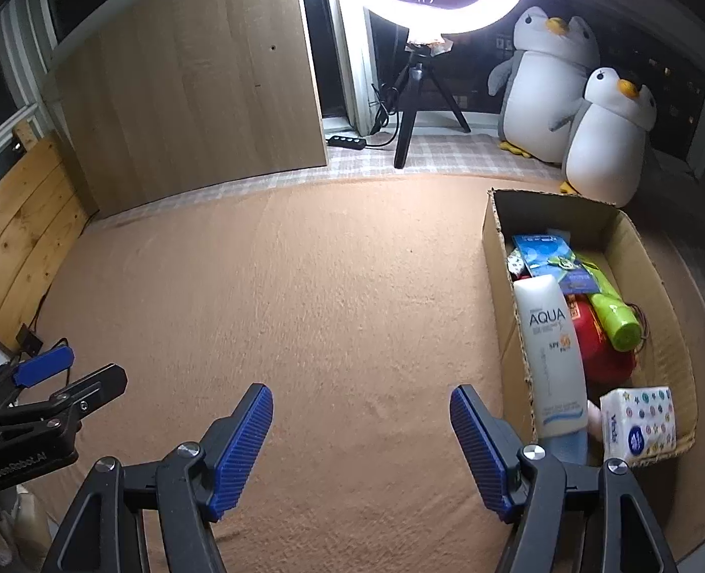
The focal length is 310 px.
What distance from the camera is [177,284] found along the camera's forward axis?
35.4cm

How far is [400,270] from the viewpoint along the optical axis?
0.313m

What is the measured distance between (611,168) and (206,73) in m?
0.594

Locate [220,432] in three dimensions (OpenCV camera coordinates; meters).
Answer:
(-0.040, 0.043, 0.080)

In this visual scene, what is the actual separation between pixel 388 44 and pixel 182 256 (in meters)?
0.467

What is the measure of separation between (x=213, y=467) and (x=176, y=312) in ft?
1.033

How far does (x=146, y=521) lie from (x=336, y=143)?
1.964 feet

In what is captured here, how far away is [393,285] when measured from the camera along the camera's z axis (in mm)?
302

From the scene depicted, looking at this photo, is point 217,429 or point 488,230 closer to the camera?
point 217,429

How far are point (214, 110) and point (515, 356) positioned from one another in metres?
0.523

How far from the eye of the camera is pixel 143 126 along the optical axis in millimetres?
419

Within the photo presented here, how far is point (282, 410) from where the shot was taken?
0.787ft

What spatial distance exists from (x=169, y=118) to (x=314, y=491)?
577 millimetres

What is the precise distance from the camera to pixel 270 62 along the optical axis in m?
0.360

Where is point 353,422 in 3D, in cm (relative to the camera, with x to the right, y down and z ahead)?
(0.0, 10.5, 22.7)

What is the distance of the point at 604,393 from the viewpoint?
0.191 m

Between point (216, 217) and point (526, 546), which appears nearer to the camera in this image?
point (526, 546)

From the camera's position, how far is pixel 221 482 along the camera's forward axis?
0.207 feet

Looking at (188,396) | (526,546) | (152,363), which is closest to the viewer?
(526,546)

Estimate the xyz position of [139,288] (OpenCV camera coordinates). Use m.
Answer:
(-0.302, -0.002, 0.367)

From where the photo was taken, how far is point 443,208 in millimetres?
366

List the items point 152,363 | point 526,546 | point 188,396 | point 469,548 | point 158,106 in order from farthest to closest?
1. point 158,106
2. point 152,363
3. point 188,396
4. point 469,548
5. point 526,546

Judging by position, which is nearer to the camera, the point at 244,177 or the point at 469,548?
the point at 469,548
